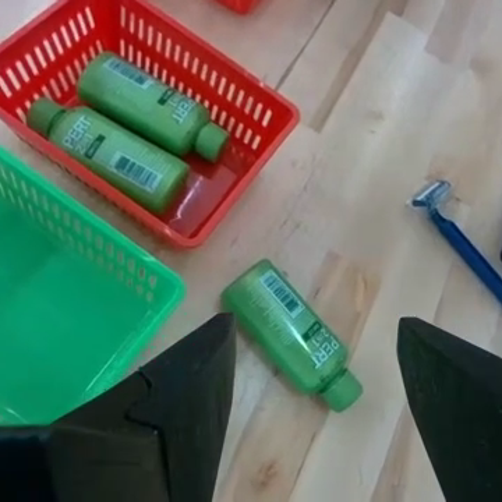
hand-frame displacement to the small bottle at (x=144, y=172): left 4 inches, up 0 inches, forward 7 inches
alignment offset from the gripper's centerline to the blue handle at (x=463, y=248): right 5 inches, down 2 inches
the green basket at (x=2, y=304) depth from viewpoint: 10 inches
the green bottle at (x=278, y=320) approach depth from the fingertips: 5 inches
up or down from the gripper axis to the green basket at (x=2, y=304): down
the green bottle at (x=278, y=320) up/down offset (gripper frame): down 3 inches
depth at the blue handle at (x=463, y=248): 13 inches
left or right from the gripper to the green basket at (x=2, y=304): left
